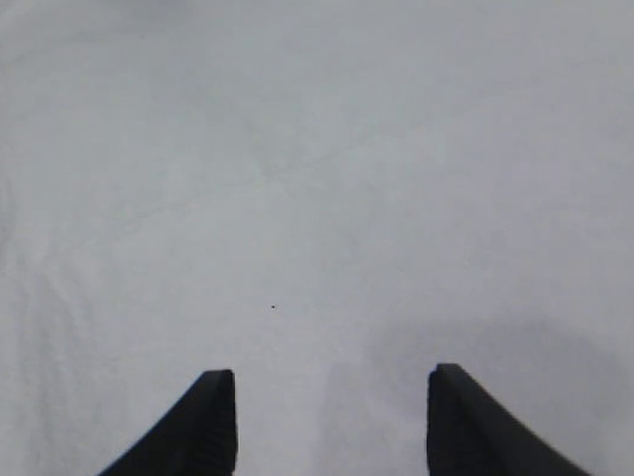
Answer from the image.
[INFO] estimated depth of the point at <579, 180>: 255 millimetres
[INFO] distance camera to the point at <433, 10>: 337 millimetres
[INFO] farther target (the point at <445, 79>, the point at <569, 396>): the point at <445, 79>
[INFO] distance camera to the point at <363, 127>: 290 millimetres
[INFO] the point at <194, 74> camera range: 341 millimetres
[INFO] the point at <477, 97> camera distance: 290 millimetres
